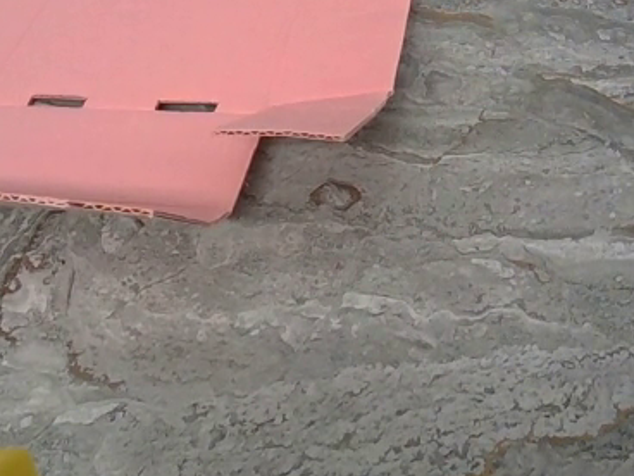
Input: How far away does point 278,363 sit from the point where this was shot, in millimetres? Tell me briefly.
Output: Close to 168 mm.
Input: Of point 422,109 and point 507,464, which sits deeper in the scene? Answer in a sentence.
Output: Point 422,109 is deeper.
Input: Compared with point 495,340, is point 233,25 farther from the camera?
Output: Yes
Input: Distance from point 422,109 to point 278,363, in millimetres? Tell me briefly.
Output: About 97 mm.
